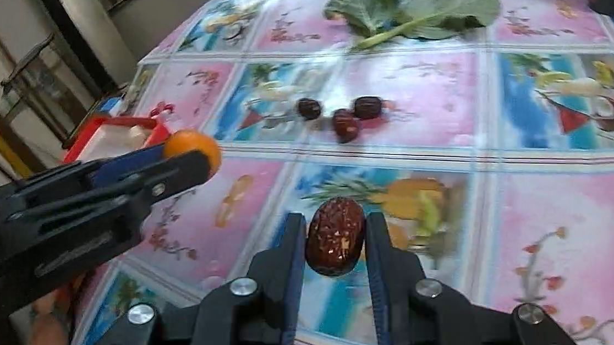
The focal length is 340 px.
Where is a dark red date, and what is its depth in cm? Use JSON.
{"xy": [335, 237], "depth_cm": 11.2}
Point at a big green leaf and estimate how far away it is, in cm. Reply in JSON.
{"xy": [420, 11], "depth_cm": 37.2}
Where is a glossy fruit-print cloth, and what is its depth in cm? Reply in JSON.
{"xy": [557, 218], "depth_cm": 16.7}
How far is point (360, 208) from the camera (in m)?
0.122
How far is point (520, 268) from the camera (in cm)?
15.7
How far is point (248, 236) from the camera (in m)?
0.240
